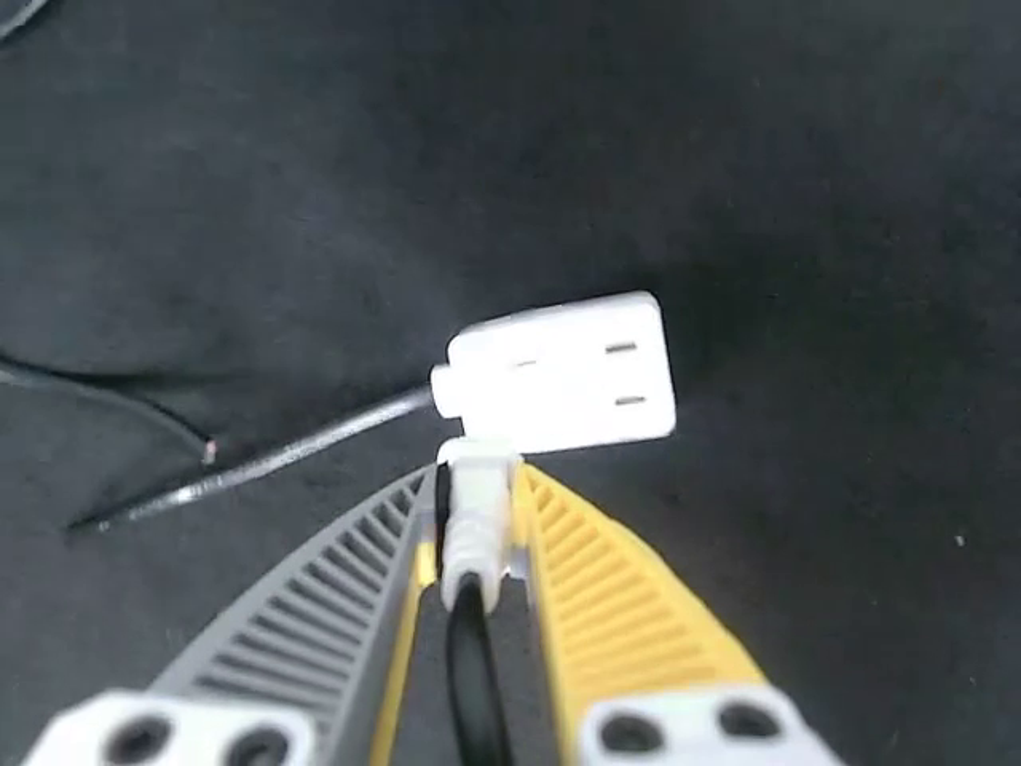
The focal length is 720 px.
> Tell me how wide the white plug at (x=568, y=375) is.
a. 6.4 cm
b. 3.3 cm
b.
